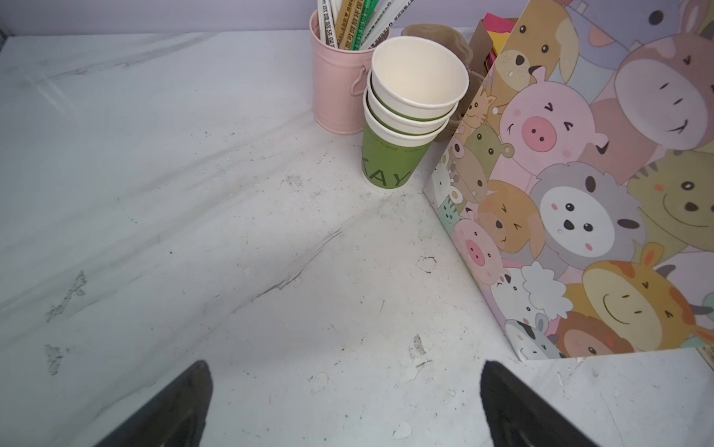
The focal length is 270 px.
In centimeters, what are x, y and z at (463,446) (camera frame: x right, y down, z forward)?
(9.5, 18.7, 24.4)

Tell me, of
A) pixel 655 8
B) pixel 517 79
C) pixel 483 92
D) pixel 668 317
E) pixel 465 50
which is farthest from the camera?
pixel 465 50

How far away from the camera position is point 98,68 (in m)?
0.39

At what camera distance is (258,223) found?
0.31 m

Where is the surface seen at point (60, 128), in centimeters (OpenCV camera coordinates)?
(-38.9, -11.7, 34.0)

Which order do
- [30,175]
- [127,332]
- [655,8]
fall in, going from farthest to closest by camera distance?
[30,175] → [127,332] → [655,8]

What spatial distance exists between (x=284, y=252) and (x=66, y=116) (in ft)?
1.16

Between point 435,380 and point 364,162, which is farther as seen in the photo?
point 364,162

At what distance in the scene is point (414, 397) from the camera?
0.840 feet

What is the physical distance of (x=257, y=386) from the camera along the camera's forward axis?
0.24m

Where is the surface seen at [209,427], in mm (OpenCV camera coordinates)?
(-127, 164, 227)

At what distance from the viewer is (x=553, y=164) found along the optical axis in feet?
0.64

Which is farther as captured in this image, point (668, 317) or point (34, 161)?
point (34, 161)

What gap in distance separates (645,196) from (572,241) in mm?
48

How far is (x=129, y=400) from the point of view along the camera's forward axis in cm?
22.8

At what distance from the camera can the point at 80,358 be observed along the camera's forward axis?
237mm

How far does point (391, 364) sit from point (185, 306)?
213mm

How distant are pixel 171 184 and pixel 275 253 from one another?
15.7 centimetres

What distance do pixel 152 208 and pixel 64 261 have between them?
3.68 inches

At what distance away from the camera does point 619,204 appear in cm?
16.8

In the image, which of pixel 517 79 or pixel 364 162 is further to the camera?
pixel 364 162

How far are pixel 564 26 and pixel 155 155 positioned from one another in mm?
422

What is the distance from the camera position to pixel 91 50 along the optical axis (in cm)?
40.7
